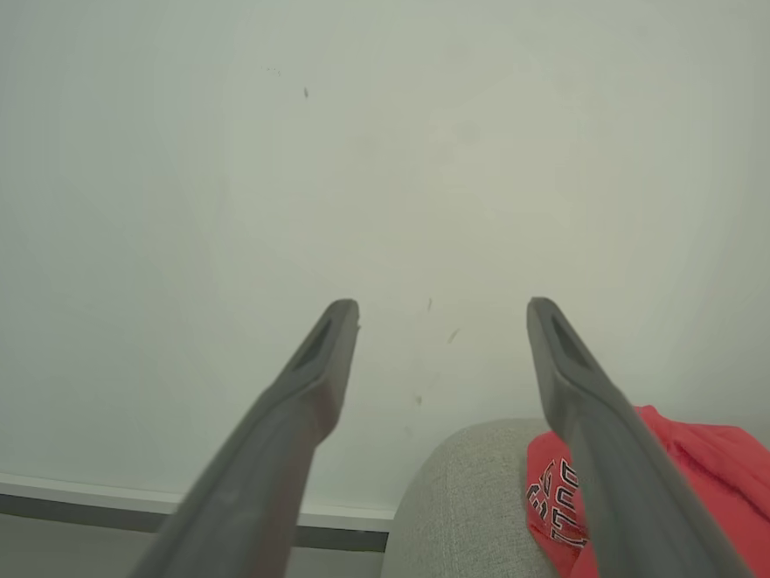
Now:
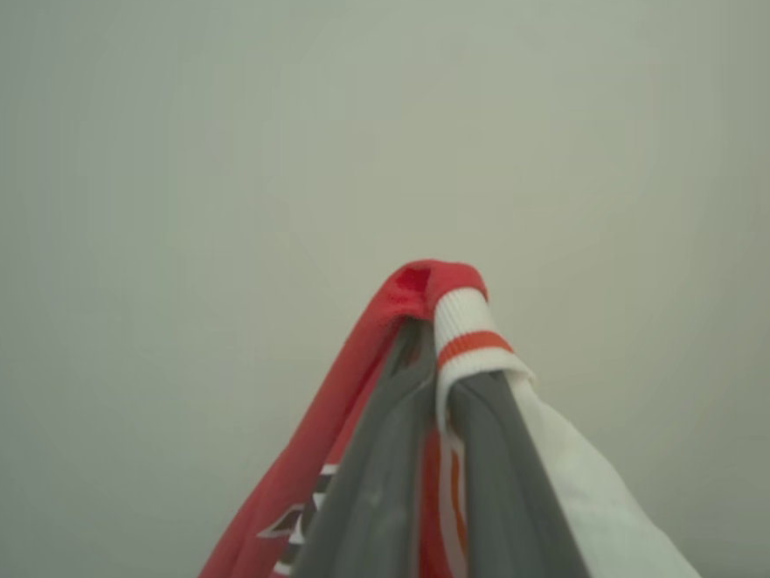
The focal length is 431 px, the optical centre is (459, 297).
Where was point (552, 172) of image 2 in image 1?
out of view
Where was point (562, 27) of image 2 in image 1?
out of view
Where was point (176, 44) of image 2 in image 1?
out of view
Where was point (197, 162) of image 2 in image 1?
out of view
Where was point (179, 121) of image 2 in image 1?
out of view
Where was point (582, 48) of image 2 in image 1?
out of view
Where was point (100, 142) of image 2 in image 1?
out of view
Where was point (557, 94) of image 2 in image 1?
out of view
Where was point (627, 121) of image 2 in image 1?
out of view
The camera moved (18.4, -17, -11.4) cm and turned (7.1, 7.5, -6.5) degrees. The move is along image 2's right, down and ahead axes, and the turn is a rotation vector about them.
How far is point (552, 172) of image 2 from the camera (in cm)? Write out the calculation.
Same point in image 1: out of view, so can't triangulate
Depth: about 47.7 cm
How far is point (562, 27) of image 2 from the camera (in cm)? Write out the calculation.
Same point in image 1: out of view, so can't triangulate
Depth: about 44.7 cm
